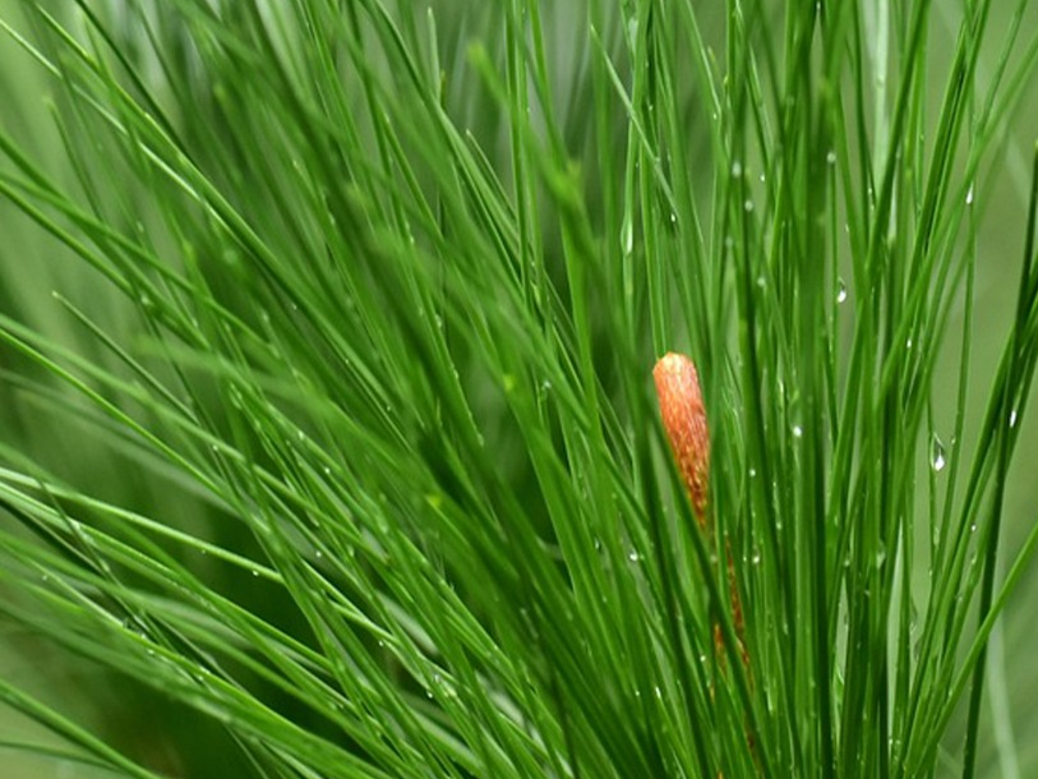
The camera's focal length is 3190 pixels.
What's the distance from my viewpoint to the orange pine candle? Use a full sentence.
Relative to the camera, the orange pine candle sits at a depth of 20 inches.
What's the camera's distance to the point at x=887, y=535? Use a full sentence.
The point at x=887, y=535 appears at a camera distance of 19 inches.
So how far away from us is the point at x=958, y=129 in this picture? Use a full sentence.
The range from the camera to the point at x=958, y=129 is 19 inches.
So is the point at x=870, y=584 further from the camera than 10 inches, would you say?
yes
The point at x=887, y=535 is how far from the point at x=770, y=630? Use a full sentence.
Measured in 3D, the distance from the point at x=770, y=630 to the point at x=887, y=535 is 1 inch.
